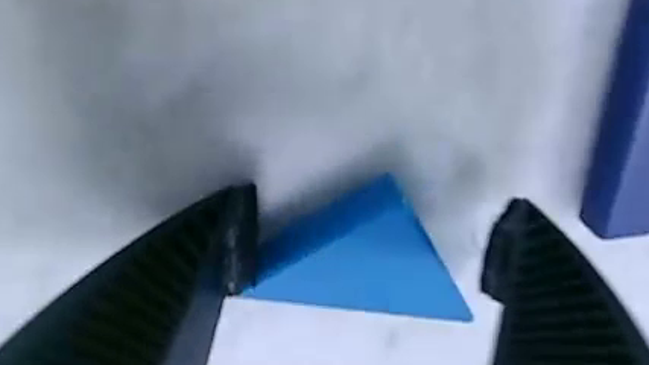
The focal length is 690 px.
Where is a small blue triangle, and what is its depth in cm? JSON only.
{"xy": [360, 253], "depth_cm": 11.3}
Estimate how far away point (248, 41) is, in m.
0.098
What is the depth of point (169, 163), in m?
0.104
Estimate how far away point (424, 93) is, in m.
0.111
